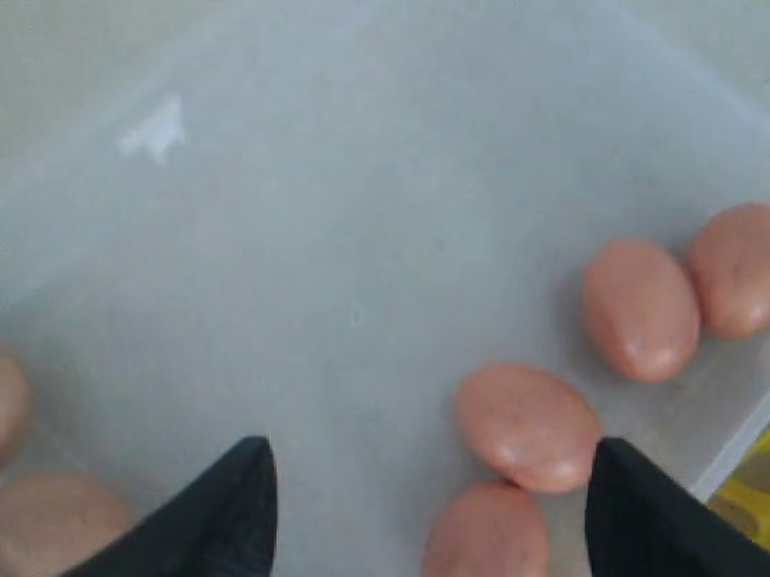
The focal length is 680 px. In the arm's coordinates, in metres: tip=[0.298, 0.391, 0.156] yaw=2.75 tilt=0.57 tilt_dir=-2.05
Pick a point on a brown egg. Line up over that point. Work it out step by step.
Brown egg: at (748, 252)
Where the gripper would land: (406, 464)
Error right in the image: about 0.121 m
Error up in the image: about 0.079 m
Image right, in the arm's axes = (cos(yaw), sin(yaw)) = (cos(2.75), sin(2.75)) = (-0.924, 0.382)
Image up, in the arm's axes = (-sin(yaw), cos(yaw)) = (-0.382, -0.924)
Move = error right * image right + error up * image up = 0.121 * (-0.924, 0.382) + 0.079 * (-0.382, -0.924) = (-0.142, -0.027) m
Goal = tip + move = (0.298, 0.391) + (-0.142, -0.027) = (0.156, 0.364) m
Distance to move = sqrt((-0.142)^2 + (-0.027)^2) = 0.145 m
Lined up already (within 0.02 m)? 0.145 >= 0.02, so no
